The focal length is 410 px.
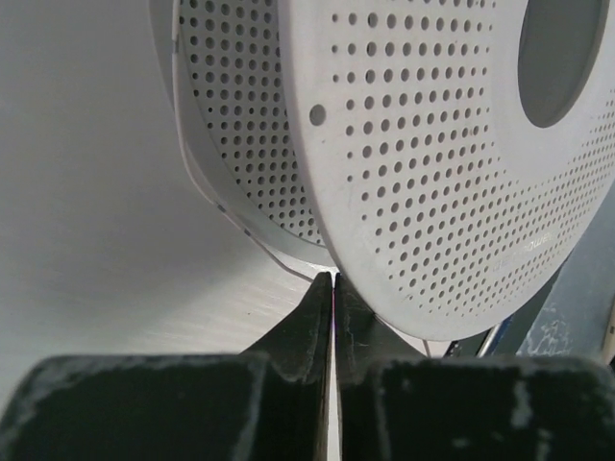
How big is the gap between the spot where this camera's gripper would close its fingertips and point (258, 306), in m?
0.04

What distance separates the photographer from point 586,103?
134 millimetres

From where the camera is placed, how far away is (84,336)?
5.04 inches

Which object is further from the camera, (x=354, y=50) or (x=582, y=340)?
(x=582, y=340)

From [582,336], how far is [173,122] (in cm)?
57.6

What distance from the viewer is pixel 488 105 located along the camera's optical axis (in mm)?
100

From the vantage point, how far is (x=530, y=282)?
0.15 meters

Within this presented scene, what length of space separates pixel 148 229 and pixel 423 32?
0.09m

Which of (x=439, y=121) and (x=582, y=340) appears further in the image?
(x=582, y=340)

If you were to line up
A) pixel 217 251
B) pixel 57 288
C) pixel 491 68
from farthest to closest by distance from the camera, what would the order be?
pixel 217 251 > pixel 57 288 > pixel 491 68

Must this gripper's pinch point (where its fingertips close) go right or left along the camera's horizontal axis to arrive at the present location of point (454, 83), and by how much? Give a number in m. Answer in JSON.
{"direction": "right", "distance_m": 0.023}

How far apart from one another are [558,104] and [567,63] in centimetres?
1.3

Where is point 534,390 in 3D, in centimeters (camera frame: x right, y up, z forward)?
(1.8, -1.2, 3.0)

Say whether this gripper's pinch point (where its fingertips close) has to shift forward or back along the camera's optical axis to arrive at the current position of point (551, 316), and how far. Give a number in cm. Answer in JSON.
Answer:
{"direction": "forward", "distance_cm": 24.2}

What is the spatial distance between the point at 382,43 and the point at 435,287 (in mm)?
66

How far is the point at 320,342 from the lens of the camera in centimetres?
8.6

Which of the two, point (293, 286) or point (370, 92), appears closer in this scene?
point (370, 92)

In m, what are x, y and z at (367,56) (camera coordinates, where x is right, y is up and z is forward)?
(0.011, 0.031, 0.073)

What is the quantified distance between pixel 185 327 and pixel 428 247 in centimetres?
9.1

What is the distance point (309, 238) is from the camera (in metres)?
0.16

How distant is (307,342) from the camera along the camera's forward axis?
85 millimetres

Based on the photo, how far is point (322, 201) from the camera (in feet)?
0.25

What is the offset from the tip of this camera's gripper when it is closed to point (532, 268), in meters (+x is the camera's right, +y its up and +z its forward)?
(0.076, 0.004, 0.001)

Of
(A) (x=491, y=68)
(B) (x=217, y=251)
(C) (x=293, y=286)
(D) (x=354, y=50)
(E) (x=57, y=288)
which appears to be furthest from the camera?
(C) (x=293, y=286)

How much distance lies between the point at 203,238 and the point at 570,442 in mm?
125

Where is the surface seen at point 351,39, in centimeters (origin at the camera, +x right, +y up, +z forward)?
(0.8, 3.2, 7.0)

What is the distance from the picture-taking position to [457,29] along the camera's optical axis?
0.08 metres
